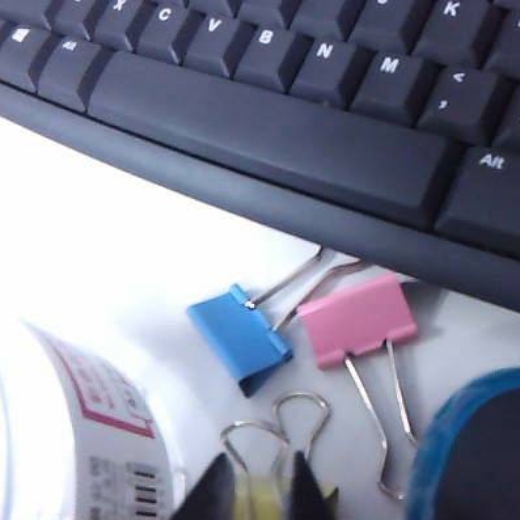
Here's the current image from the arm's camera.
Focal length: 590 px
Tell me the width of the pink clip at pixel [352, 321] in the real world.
1.5 cm.
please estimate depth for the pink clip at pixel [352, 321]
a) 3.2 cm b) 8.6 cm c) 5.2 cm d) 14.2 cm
d
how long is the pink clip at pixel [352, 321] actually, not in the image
2.5 cm.
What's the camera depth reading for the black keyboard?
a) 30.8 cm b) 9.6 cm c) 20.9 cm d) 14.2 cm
d
